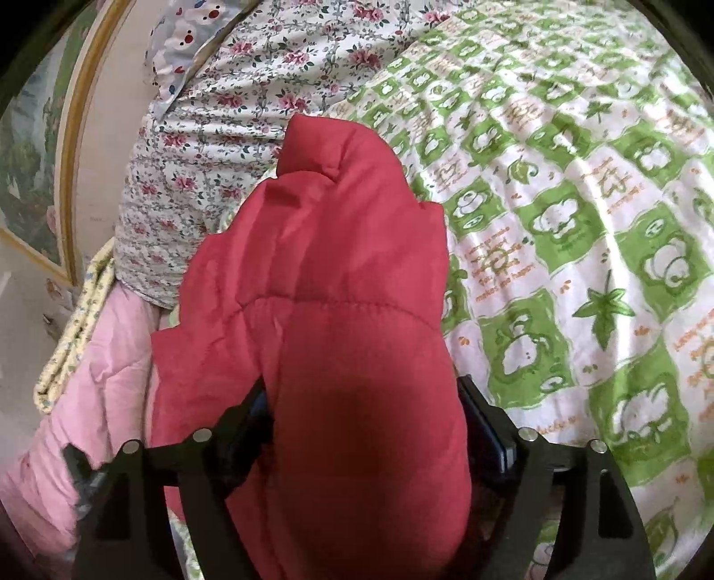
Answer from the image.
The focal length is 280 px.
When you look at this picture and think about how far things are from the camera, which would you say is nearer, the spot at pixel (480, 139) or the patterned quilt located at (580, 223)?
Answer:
patterned quilt located at (580, 223)
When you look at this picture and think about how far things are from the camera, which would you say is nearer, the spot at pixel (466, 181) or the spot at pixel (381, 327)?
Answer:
spot at pixel (381, 327)
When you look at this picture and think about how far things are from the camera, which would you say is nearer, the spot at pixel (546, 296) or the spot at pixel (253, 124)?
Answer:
spot at pixel (546, 296)
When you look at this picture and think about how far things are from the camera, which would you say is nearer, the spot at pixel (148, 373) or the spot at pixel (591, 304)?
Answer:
spot at pixel (591, 304)
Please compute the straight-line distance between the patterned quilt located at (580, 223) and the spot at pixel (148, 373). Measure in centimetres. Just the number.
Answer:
103.1
